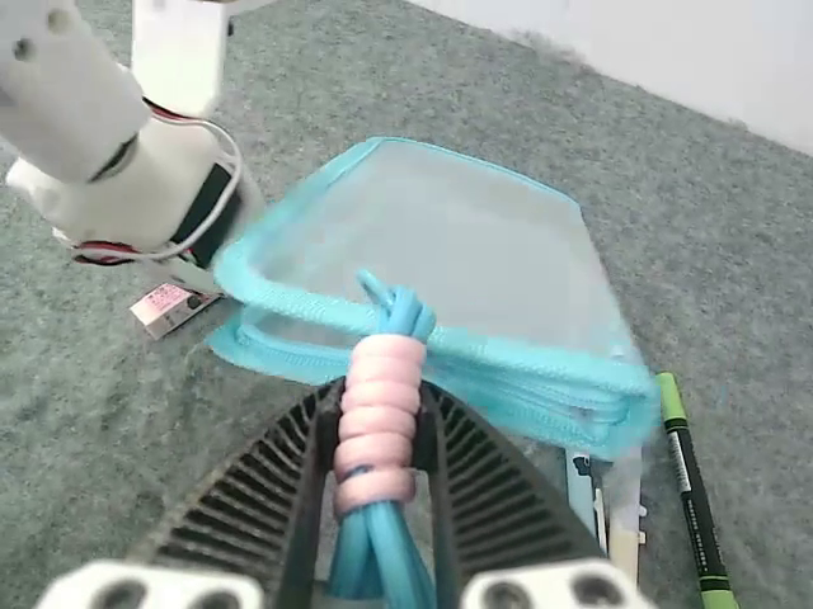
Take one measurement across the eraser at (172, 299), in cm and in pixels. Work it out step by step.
Actual size ≈ 2.3 cm
Endpoints: (162, 284), (187, 320)
Size in the image = √((187 - 162)² + (320 - 284)²) = 44 px
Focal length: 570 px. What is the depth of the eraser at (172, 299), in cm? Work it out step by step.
Depth = focal length × actual size / size in the image = 570 × 2.3 / 44 = 29.8 cm
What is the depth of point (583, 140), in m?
0.39
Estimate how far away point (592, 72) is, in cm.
43.4
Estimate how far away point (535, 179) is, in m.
0.37
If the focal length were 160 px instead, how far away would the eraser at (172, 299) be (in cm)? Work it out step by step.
Depth = focal length × actual size / size in the image = 160 × 2.3 / 44 = 8.4 cm
